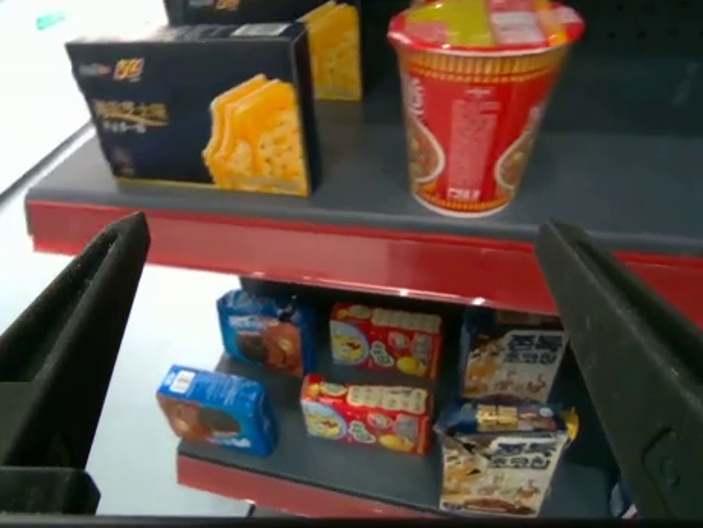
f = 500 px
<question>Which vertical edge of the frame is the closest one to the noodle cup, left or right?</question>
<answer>Right.</answer>
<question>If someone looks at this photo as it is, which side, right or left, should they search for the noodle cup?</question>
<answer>Right.</answer>
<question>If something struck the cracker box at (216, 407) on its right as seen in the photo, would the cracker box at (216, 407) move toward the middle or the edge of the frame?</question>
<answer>The edge.</answer>
